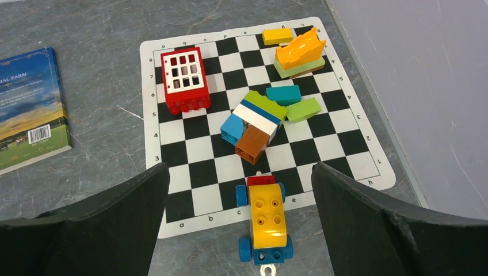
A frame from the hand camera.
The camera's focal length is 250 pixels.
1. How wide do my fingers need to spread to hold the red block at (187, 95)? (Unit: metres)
0.062 metres.
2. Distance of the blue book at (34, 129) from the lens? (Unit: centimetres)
36.9 centimetres.
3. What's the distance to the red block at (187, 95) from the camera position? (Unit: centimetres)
36.2 centimetres.
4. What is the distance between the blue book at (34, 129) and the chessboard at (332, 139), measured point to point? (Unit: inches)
17.5 inches.
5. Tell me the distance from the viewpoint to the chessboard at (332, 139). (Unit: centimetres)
36.8 centimetres.
